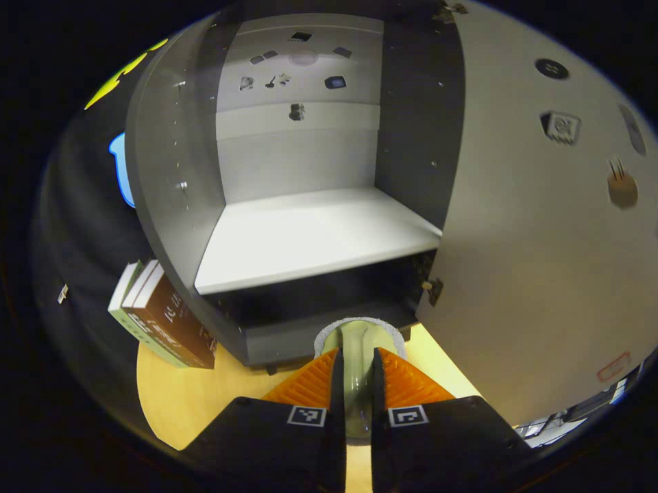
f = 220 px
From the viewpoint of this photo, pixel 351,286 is 48.2 cm away.
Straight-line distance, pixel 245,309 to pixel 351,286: 24.1 cm.
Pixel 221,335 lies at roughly 26.7 cm from the camera.
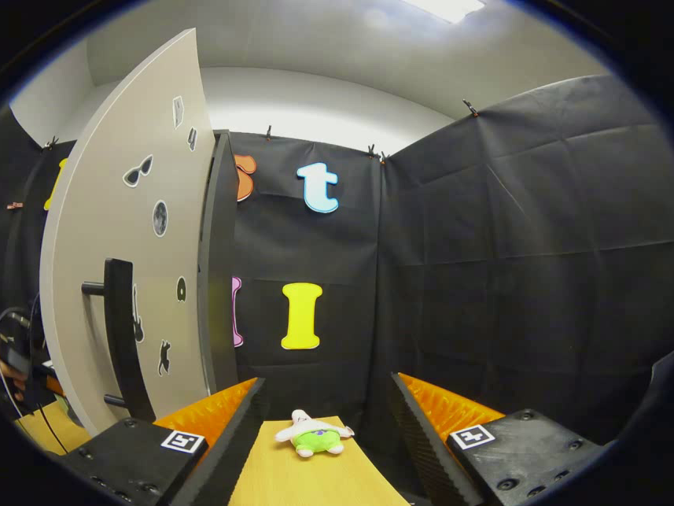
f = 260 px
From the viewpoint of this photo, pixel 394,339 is 103.1 cm away.
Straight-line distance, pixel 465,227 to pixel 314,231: 62.1 cm.
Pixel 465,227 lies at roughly 79.3 cm from the camera.
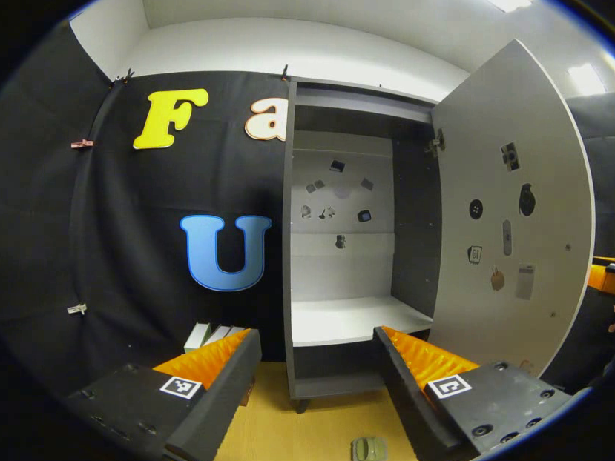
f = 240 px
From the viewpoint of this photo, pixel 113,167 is 66.0 cm away.
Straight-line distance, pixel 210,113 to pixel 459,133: 89.5 cm.
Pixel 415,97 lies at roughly 50.8 cm from the camera.
